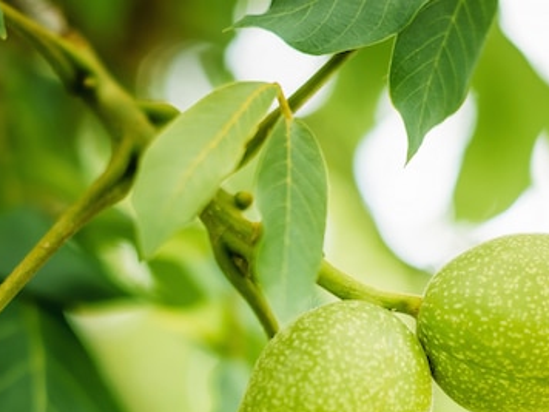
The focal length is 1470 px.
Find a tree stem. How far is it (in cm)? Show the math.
Location: (366, 290)
Edge pixels: (318, 275), (418, 307)
Apparent size = sqrt((418 - 318)**2 + (307 - 275)**2) = 105 px
True size ~ 2.4 cm
Distance = focal length * true size / apparent size = 1470 * 2.4 / 105 = 33.6 cm
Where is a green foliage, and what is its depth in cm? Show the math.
Location: (290, 218)
Edge pixels: (289, 320), (293, 119)
Apparent size = sqrt((293 - 289)**2 + (320 - 119)**2) = 201 px
True size ~ 4.0 cm
Distance = focal length * true size / apparent size = 1470 * 4.0 / 201 = 29.3 cm
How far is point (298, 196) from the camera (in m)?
0.30
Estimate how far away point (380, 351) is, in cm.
30.7
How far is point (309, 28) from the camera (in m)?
0.32
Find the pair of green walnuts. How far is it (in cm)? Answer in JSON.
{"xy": [389, 369], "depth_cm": 30.7}
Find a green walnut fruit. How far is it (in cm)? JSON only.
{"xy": [332, 411], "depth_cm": 30.0}
